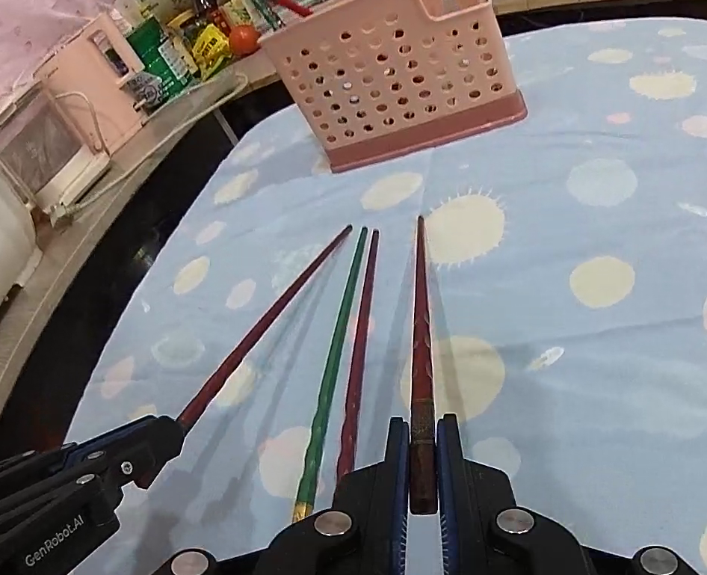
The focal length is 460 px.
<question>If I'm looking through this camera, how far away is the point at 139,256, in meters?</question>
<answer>0.704 m</answer>
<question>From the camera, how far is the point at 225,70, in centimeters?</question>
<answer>94.6 cm</answer>
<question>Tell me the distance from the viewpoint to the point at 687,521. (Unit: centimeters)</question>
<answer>12.4 cm</answer>
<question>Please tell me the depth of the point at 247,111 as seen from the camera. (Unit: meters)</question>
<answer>0.886 m</answer>
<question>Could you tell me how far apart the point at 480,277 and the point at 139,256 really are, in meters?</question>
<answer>0.619 m</answer>
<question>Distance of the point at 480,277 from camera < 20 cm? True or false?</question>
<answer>False</answer>
